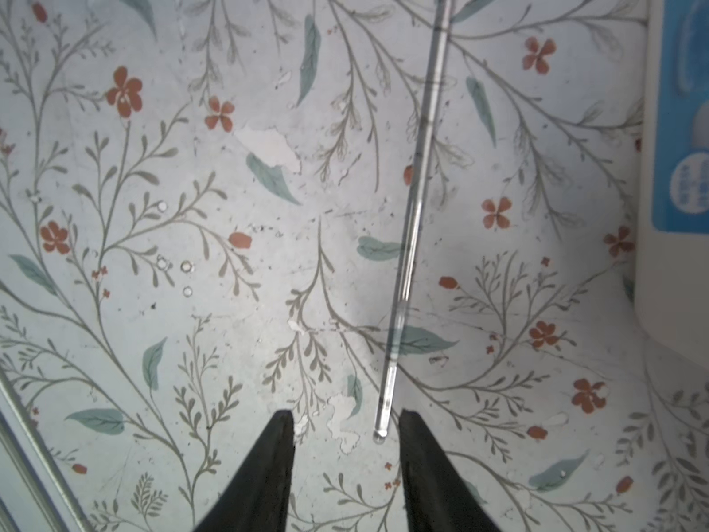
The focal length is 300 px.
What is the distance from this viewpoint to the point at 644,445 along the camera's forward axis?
148 mm

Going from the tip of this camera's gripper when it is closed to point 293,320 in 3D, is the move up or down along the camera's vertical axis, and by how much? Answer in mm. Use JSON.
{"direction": "up", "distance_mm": 23}

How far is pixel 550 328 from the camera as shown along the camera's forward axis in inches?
5.58

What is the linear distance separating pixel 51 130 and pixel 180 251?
3.22 inches

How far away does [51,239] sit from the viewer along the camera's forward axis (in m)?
0.146

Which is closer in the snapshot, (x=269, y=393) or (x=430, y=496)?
(x=430, y=496)

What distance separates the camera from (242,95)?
13.2cm

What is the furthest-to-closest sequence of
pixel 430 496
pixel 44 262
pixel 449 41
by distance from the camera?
pixel 44 262
pixel 449 41
pixel 430 496

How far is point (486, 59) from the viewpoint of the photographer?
0.126 meters

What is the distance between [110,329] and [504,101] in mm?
216

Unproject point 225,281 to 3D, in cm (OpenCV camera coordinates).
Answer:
(-6.4, 0.7, 14.5)

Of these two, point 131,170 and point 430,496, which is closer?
point 430,496

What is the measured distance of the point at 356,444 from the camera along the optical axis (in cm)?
15.5

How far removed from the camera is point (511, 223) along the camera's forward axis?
0.136 m

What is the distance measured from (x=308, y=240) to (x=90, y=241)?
11.1 cm

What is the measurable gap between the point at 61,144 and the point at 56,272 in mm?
60

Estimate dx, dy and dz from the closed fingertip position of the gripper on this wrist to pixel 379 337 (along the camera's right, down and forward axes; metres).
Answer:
(0.016, -0.016, 0.051)

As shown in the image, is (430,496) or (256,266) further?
(256,266)

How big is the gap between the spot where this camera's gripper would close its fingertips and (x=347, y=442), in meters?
0.070

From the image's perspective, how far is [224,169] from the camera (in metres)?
0.137

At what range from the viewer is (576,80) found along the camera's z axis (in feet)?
0.413

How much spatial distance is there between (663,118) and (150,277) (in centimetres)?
22.5

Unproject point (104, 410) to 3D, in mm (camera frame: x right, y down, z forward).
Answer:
(-136, 73, 159)

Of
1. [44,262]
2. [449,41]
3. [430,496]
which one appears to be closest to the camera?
[430,496]

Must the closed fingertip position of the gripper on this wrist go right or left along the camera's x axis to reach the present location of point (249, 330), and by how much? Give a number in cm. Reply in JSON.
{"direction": "left", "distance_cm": 4.9}

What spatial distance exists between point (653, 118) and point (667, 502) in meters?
0.169

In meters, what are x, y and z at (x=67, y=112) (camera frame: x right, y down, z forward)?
(-0.137, -0.069, 0.136)
